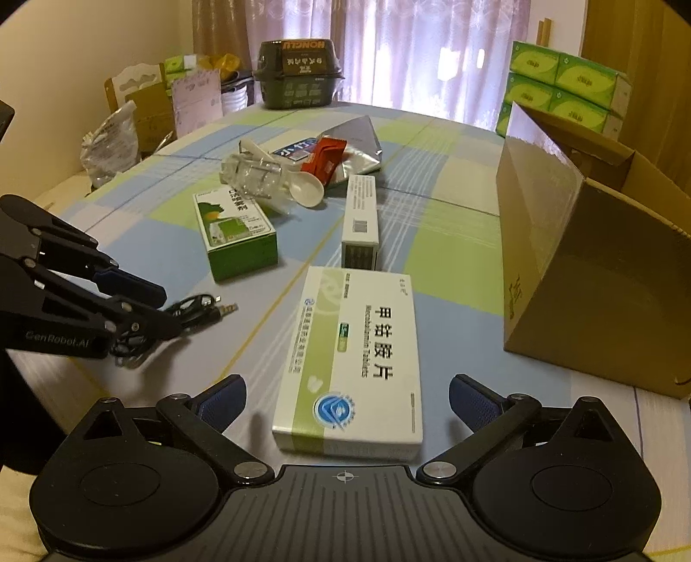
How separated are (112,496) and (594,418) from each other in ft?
0.376

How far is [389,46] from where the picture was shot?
1.199 metres

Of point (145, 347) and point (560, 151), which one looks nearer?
point (560, 151)

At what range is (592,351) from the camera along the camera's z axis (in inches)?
6.83

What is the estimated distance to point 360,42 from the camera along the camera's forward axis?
120.4 cm

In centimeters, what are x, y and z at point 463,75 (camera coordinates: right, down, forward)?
(55.9, -104.5, 117.8)

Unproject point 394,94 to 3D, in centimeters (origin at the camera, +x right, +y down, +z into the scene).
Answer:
(25.3, -102.7, 138.6)

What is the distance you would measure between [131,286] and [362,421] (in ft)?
0.538

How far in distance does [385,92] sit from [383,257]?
4.947 feet

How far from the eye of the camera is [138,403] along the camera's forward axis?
16.5cm

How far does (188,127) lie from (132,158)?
0.890 feet

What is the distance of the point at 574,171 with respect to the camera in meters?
0.128

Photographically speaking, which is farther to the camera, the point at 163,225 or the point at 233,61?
the point at 233,61

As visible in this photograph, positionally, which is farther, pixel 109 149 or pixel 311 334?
pixel 109 149

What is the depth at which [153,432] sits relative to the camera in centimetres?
7.4

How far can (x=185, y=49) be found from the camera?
1.402 metres

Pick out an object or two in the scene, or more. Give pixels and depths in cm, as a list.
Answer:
- cardboard box (583, 268): 14.4 cm
- white tablet box (352, 359): 16.8 cm

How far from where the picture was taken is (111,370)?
0.587 ft
